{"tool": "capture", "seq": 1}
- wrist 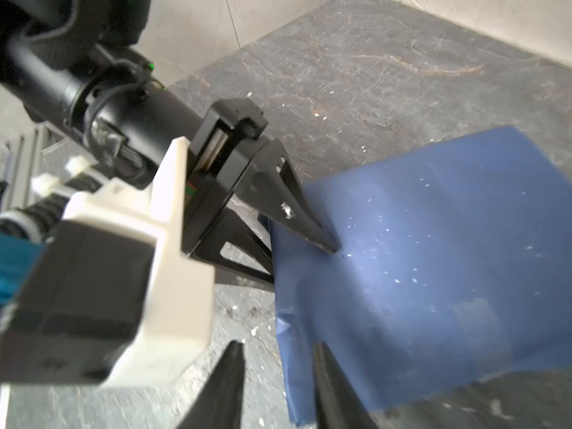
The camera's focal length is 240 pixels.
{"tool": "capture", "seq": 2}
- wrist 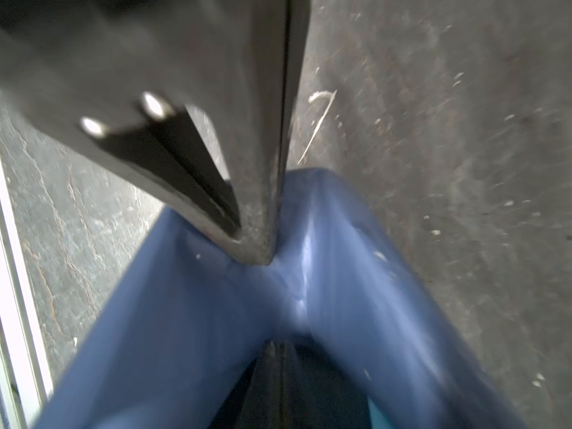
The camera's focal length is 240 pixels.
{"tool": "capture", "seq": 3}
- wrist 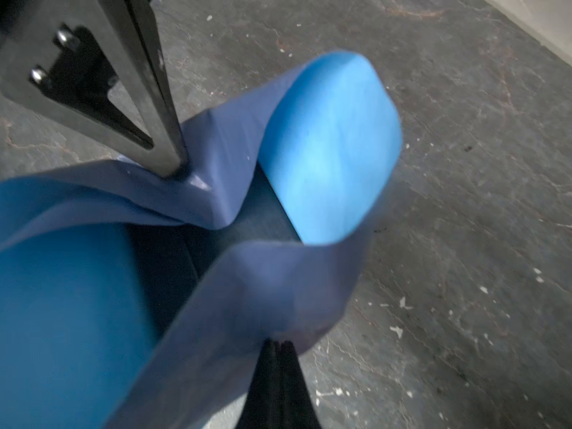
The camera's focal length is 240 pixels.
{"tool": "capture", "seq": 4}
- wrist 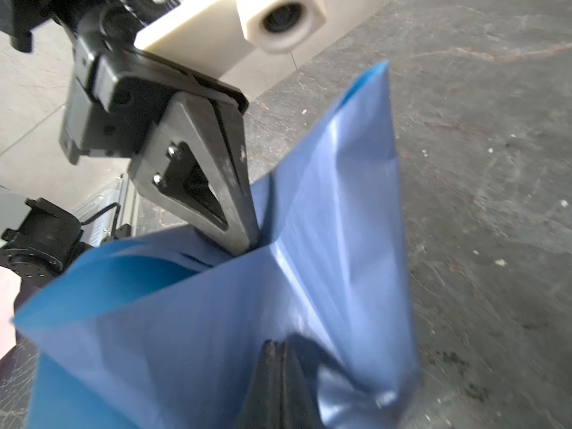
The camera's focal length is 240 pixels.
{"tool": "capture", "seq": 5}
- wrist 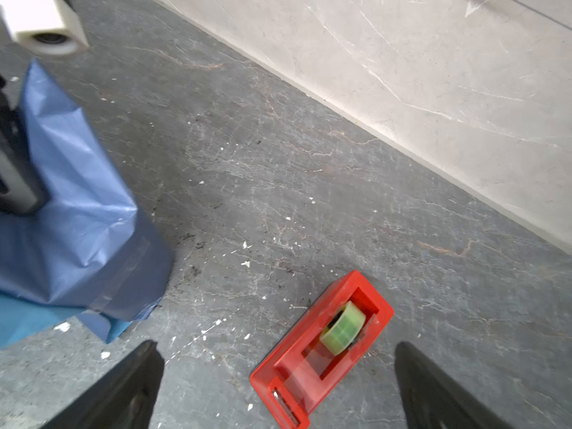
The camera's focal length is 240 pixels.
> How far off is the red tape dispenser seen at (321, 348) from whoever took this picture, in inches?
It's about 9.2 inches away.
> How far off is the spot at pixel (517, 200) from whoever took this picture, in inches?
The spot at pixel (517, 200) sits about 18.2 inches away.
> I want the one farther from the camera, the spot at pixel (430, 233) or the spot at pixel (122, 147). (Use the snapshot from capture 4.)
the spot at pixel (430, 233)
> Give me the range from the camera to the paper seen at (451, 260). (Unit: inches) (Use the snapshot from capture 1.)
It's about 5.8 inches away.
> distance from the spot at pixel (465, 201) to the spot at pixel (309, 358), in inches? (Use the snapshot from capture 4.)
Close to 8.8 inches.
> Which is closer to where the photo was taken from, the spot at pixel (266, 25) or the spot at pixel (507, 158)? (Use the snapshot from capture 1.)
The spot at pixel (507, 158), by the look of it.
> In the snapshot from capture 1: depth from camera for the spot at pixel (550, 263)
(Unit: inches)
Maybe 5.4 inches.
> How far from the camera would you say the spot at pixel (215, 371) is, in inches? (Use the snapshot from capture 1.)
Estimated at 3.0 inches.
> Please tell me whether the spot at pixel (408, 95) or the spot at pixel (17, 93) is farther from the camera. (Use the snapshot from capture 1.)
That would be the spot at pixel (408, 95).
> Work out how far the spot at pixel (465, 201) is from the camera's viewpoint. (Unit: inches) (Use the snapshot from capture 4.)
Looks like 9.1 inches.
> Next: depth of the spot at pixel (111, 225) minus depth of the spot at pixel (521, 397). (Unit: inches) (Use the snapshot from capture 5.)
That's about -6.0 inches.
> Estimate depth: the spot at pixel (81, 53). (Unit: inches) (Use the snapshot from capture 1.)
4.2 inches or so.
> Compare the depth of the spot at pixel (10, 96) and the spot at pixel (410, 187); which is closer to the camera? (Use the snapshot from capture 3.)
It's the spot at pixel (10, 96).
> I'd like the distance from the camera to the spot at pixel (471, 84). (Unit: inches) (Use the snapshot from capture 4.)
11.9 inches, roughly.
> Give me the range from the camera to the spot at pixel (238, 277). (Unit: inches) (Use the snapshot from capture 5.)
It's about 12.0 inches away.
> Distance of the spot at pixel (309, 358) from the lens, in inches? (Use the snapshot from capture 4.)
Depth: 3.6 inches.
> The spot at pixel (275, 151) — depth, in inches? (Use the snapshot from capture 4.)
Maybe 15.6 inches.
